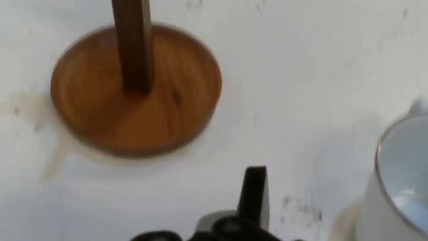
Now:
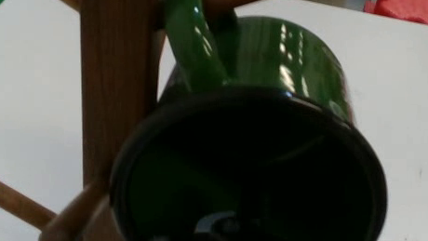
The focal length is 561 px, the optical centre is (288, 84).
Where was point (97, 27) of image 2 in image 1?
out of view
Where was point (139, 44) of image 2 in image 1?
out of view
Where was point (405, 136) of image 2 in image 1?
out of view
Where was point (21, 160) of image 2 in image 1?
out of view
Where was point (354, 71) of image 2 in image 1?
out of view
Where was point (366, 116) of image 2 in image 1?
out of view
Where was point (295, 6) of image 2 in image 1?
out of view
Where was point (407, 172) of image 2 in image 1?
out of view
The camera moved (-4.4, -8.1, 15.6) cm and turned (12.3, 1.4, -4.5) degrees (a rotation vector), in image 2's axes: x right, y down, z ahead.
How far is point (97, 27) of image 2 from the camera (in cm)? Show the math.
In image 1: out of view, so can't triangulate
Depth: about 17.7 cm
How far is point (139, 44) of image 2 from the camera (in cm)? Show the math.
In image 1: out of view, so can't triangulate
Depth: about 17.9 cm
